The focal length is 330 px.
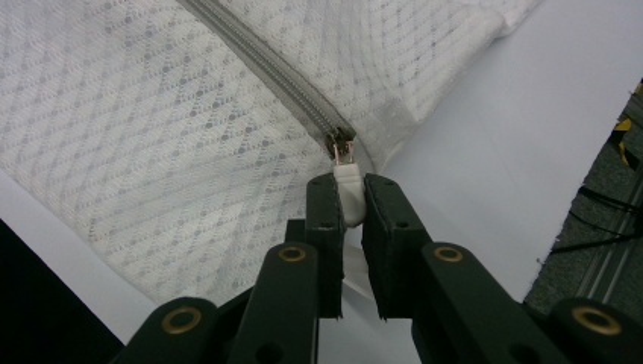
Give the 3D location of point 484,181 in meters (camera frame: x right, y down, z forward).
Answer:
(0.074, 0.000, 0.148)

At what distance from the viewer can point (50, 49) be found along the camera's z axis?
126mm

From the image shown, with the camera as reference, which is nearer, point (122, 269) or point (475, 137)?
point (122, 269)

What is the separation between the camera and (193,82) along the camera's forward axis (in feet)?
0.428

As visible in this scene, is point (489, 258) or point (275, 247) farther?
point (489, 258)

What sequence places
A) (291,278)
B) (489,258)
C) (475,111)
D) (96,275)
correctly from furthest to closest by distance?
(475,111) → (489,258) → (96,275) → (291,278)

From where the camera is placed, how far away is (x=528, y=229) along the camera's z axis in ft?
0.478

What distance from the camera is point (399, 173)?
5.52 inches

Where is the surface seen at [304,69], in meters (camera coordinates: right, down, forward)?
(-0.006, -0.040, 0.117)

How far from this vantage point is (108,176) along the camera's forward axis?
0.119 meters

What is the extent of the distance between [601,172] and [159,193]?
1244 millimetres

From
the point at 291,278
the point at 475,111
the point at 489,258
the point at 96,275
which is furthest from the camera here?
the point at 475,111

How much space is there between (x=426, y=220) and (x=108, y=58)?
14.4 cm

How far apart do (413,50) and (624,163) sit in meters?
1.225

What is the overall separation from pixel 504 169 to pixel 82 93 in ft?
0.592

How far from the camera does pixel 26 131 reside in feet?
0.388

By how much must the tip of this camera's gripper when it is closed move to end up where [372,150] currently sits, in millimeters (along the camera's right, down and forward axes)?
(11, -18, 13)

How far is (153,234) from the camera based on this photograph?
119 mm

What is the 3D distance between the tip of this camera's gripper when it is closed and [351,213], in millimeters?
15

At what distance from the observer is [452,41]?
0.540 ft

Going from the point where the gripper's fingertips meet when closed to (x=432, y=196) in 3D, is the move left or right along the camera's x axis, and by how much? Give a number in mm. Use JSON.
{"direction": "right", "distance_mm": 39}

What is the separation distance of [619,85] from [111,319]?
26.7cm

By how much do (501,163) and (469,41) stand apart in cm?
6.5

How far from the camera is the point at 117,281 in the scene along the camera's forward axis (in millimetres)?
110

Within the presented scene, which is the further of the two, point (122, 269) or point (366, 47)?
point (366, 47)

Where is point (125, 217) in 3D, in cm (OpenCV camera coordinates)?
(-7.0, 1.3, 11.8)

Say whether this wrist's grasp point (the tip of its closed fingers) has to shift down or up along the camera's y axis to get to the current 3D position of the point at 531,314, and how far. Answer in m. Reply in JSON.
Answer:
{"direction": "down", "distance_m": 0.018}
